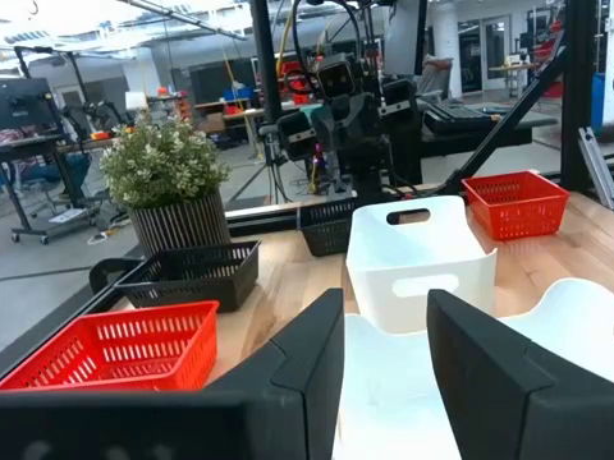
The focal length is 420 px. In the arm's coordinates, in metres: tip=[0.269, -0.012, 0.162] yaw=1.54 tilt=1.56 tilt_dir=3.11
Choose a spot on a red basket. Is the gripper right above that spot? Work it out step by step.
Red basket: at (145, 349)
Going straight down, the gripper lands: below the image
Gap right in the image ≈ -0.272 m
Gap up in the image ≈ 0.299 m
Image right, in the arm's axes = (cos(yaw), sin(yaw)) = (cos(1.54), sin(1.54)) = (0.031, 1.000)
Image up, in the arm's axes = (-sin(yaw), cos(yaw)) = (-1.000, 0.031)
Move = gap right × image right + gap up × image up = -0.272 × (0.031, 1.000) + 0.299 × (-1.000, 0.031) = (-0.307, -0.263) m
New position = tip + move = (0.269, -0.012) + (-0.307, -0.263) = (-0.038, -0.275) m
Distance to move = √((-0.307)² + (-0.263)²) = 0.404 m
Lined up (within 0.02 m)? 0.404 ≥ 0.02, so no
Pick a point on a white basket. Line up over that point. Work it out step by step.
White basket: at (392, 276)
Going straight down, the gripper lands: below the image
Gap right in the image ≈ 0.013 m
Gap up in the image ≈ 0.251 m
Image right, in the arm's axes = (cos(yaw), sin(yaw)) = (cos(1.54), sin(1.54)) = (0.031, 1.000)
Image up, in the arm's axes = (-sin(yaw), cos(yaw)) = (-1.000, 0.031)
Move = gap right × image right + gap up × image up = 0.013 × (0.031, 1.000) + 0.251 × (-1.000, 0.031) = (-0.251, 0.021) m
New position = tip + move = (0.269, -0.012) + (-0.251, 0.021) = (0.018, 0.009) m
Distance to move = √((-0.251)² + 0.021²) = 0.252 m
Lined up before moving (within 0.02 m)? 0.252 ≥ 0.02, so no
